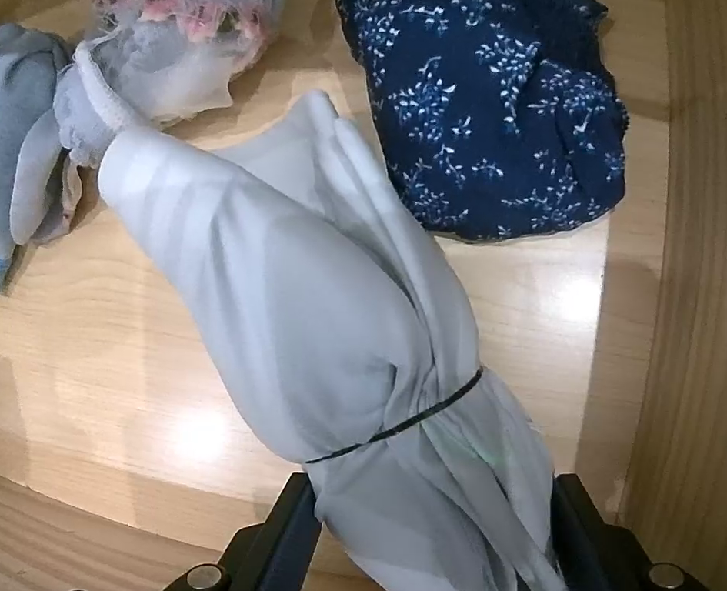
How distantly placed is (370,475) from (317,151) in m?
0.077

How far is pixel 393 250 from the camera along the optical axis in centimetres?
10.4

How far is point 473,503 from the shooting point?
88 mm

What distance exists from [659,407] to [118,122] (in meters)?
0.180

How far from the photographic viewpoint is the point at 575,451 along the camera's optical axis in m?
0.131

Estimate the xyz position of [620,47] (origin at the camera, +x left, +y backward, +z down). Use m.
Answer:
(-0.081, -0.128, -0.088)

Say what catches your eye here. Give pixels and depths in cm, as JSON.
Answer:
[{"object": "drawer floor", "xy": [73, 372], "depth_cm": 15.9}, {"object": "pale grey rolled underwear", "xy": [311, 272], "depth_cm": 9.5}]

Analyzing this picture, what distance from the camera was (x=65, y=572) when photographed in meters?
0.118

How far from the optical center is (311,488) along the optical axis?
0.331 feet

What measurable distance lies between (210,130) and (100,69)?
0.045 meters

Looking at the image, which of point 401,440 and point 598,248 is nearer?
point 401,440

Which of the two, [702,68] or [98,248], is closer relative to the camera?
[702,68]

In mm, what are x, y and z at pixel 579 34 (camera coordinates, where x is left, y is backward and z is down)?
(-60, -117, -81)

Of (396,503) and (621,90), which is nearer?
(396,503)

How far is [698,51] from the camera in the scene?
0.104m

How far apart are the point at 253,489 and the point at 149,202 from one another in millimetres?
100

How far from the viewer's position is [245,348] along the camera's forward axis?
0.323 ft

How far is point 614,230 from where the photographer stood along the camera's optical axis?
129 mm
